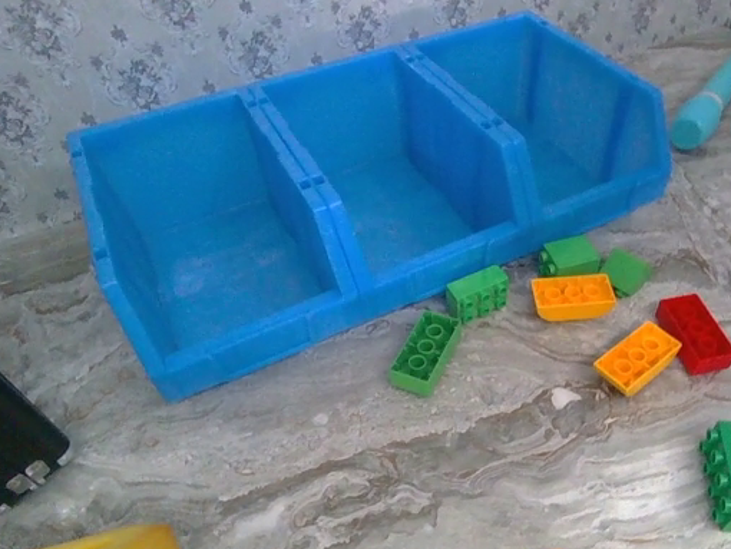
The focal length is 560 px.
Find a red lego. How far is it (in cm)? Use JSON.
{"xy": [682, 316], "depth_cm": 43.7}
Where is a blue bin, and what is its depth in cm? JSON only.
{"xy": [268, 215], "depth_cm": 55.2}
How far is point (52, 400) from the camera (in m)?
0.427
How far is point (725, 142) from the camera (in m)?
0.622
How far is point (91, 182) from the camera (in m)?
0.414
